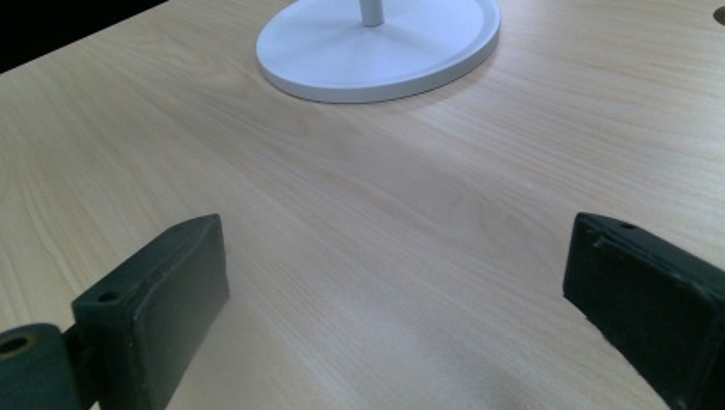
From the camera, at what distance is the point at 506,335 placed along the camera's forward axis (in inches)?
5.75

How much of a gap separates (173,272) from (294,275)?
0.111 metres

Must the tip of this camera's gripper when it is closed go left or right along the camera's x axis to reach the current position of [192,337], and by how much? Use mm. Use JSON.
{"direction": "left", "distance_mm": 44}

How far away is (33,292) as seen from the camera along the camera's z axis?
0.194 metres

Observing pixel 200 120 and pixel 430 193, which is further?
pixel 200 120

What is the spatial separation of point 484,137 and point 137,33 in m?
0.412

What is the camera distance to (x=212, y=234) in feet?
0.280

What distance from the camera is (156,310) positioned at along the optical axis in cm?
6.4

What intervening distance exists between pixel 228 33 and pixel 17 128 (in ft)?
0.665

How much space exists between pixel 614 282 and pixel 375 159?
0.523ft

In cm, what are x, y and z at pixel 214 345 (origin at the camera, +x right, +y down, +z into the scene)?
(-6.4, 6.1, 16.0)

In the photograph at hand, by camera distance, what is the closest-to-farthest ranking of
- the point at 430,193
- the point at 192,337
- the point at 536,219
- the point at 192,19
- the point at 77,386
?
the point at 77,386, the point at 192,337, the point at 536,219, the point at 430,193, the point at 192,19

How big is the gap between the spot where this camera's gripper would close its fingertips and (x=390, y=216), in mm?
82

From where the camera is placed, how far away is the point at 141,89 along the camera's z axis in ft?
1.078

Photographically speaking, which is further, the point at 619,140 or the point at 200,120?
the point at 200,120

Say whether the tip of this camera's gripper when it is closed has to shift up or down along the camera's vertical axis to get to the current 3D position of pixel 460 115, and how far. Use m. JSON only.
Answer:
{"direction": "up", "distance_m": 0.064}

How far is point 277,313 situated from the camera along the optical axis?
0.166m

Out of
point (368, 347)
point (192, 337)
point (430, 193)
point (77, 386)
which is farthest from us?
point (430, 193)

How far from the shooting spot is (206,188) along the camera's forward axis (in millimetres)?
229

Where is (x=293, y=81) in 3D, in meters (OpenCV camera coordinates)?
(-0.051, -0.092, 0.276)

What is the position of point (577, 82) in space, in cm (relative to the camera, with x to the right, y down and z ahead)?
(14.2, -8.1, 24.5)

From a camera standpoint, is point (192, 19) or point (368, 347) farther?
point (192, 19)

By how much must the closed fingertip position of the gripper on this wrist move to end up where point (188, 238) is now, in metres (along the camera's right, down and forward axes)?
(-0.045, 0.001, -0.034)

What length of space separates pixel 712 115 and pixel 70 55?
566 millimetres

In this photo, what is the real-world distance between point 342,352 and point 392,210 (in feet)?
0.251

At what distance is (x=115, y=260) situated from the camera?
0.657 ft

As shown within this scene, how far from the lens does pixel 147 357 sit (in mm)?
62
